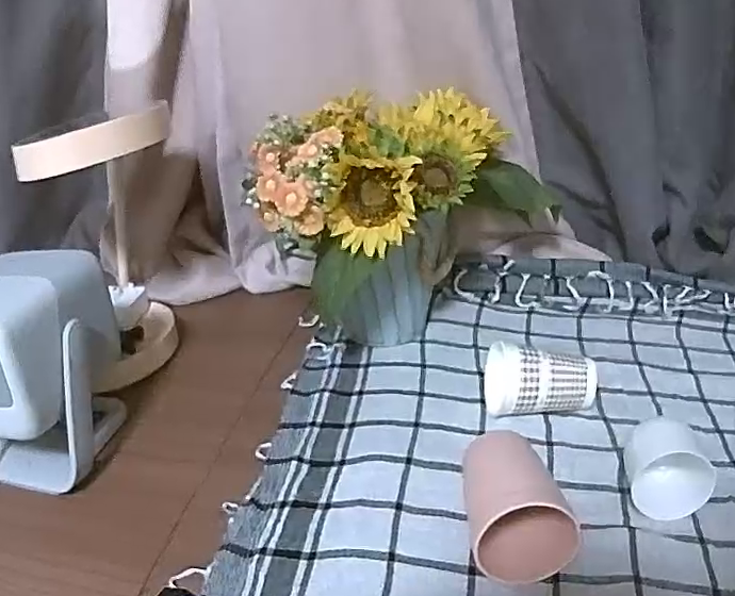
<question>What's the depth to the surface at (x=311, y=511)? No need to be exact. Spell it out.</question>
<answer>Fifty centimetres.</answer>
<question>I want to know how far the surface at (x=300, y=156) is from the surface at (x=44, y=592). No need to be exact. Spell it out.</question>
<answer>Forty-three centimetres.</answer>
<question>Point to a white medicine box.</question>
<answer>No white medicine box in this image.</answer>
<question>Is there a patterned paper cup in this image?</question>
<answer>Yes.</answer>
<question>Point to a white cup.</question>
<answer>(x=666, y=467)</answer>
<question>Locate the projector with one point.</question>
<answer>(x=9, y=366)</answer>
